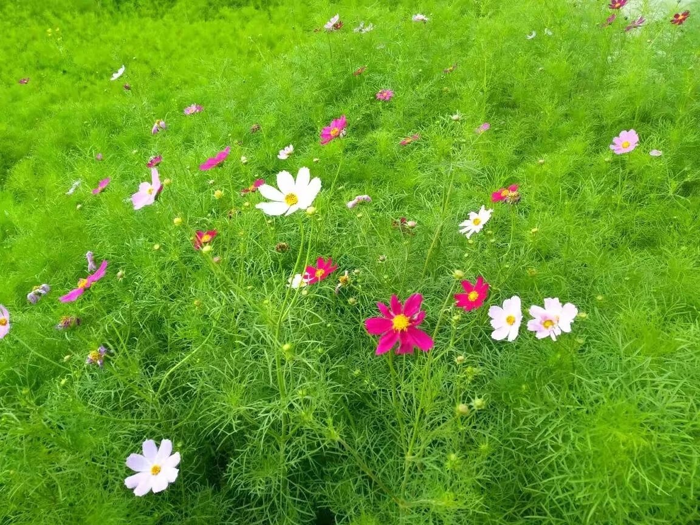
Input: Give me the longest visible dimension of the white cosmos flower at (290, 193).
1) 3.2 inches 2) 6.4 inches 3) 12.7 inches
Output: 1
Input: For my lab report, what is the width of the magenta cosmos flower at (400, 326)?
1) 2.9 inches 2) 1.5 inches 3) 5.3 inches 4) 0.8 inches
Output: 1
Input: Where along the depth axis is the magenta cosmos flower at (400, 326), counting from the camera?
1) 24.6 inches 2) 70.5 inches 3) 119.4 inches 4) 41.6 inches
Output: 1
